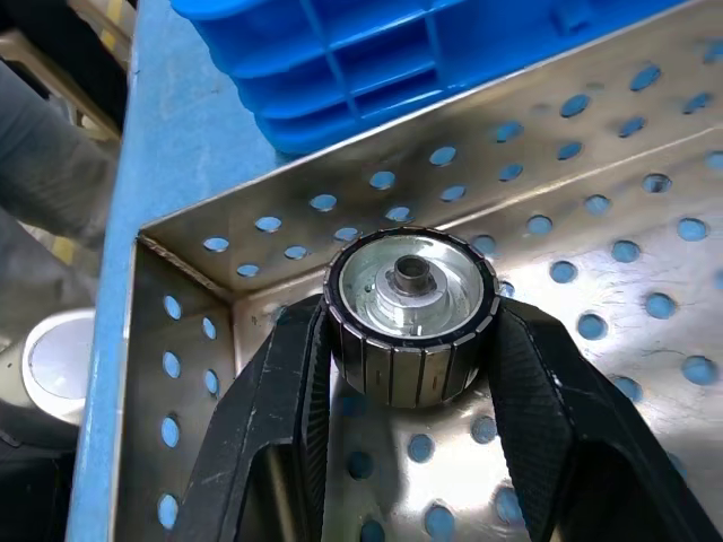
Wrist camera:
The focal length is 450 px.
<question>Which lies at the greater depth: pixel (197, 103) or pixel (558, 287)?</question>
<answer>pixel (197, 103)</answer>
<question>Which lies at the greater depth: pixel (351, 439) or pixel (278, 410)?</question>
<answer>pixel (351, 439)</answer>
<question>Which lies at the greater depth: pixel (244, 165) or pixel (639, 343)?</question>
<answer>pixel (244, 165)</answer>
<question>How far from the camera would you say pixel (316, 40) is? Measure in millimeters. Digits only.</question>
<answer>103</answer>
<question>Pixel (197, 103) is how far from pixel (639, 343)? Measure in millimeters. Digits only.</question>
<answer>186</answer>
